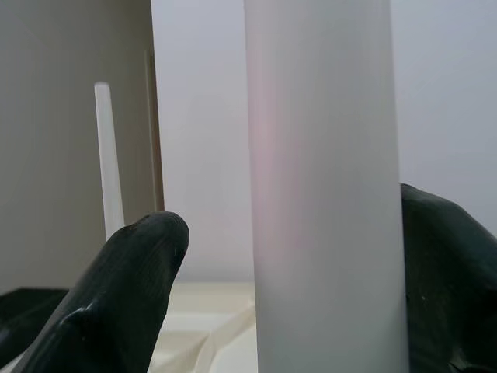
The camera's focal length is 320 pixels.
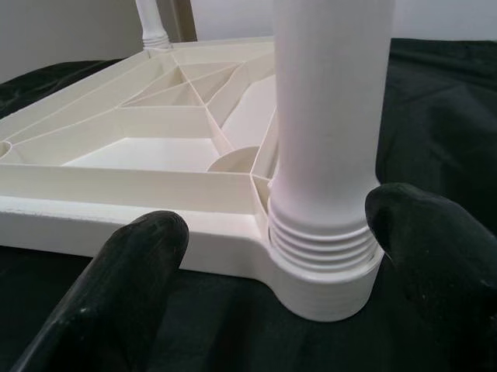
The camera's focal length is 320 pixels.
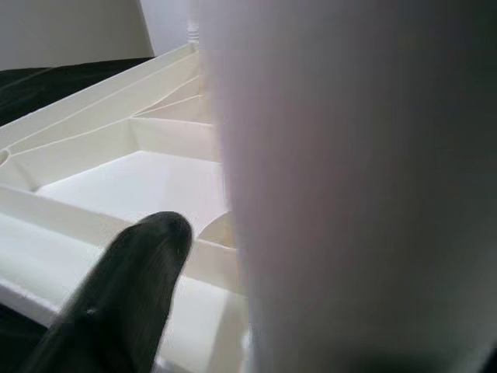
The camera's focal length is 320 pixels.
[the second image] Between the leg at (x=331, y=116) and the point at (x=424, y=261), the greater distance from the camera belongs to the leg at (x=331, y=116).
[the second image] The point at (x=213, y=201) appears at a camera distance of 15 centimeters.
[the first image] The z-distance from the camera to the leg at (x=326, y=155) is 7 centimeters.
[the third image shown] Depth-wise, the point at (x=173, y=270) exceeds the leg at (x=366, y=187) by 4 centimeters.
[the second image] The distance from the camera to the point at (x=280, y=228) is 12 centimeters.
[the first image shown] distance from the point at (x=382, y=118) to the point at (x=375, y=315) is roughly 4 centimeters
